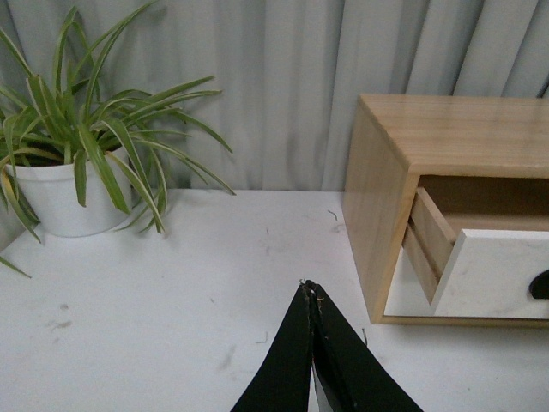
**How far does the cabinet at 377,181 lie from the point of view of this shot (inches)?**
Looking through the camera, the cabinet at 377,181 is about 15.5 in away.

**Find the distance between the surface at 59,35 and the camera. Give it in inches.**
The range from the camera to the surface at 59,35 is 19.7 in.

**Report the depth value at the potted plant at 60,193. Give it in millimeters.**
The potted plant at 60,193 sits 478 mm from the camera.

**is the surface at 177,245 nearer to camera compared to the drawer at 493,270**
No

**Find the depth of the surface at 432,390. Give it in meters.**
The camera sees the surface at 432,390 at a depth of 0.342 m.

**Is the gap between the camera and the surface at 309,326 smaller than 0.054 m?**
No

